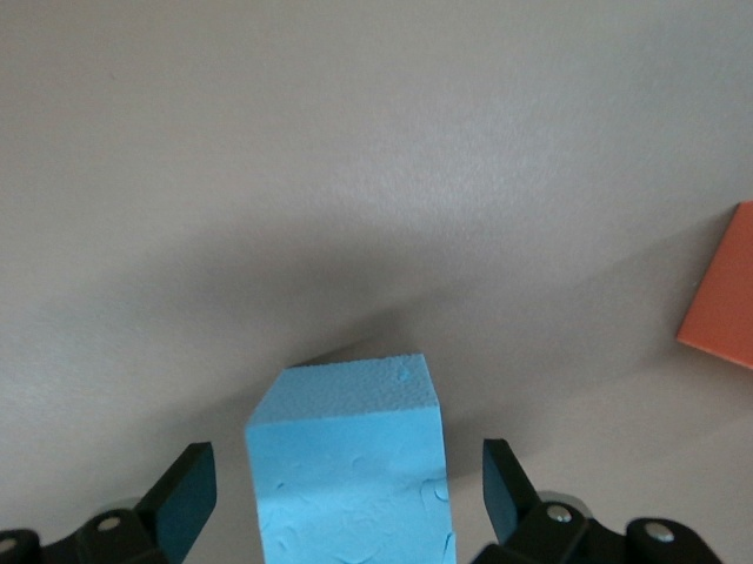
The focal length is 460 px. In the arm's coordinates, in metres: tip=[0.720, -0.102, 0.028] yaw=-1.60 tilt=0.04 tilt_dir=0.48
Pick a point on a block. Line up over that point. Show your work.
Block: at (344, 437)
Where the gripper would land: (349, 449)
Gap right in the picture ≈ 0.000 m
Gap up in the picture ≈ 0.015 m
Picture right, in the arm's axes = (cos(yaw), sin(yaw)) = (cos(-1.60), sin(-1.60)) = (-0.029, -1.000)
Picture up, in the arm's axes = (-sin(yaw), cos(yaw)) = (1.000, -0.029)
Move = gap right · picture right + gap up · picture up = 0.000 · (-0.029, -1.000) + 0.015 · (1.000, -0.029) = (0.015, 0.000) m
Goal = tip + move = (0.720, -0.102) + (0.015, 0.000) = (0.735, -0.102) m
Length of the move = √(0.015² + 0.000²) = 0.015 m
Lined up before the move (within 0.02 m)? 0.015 < 0.02, so yes
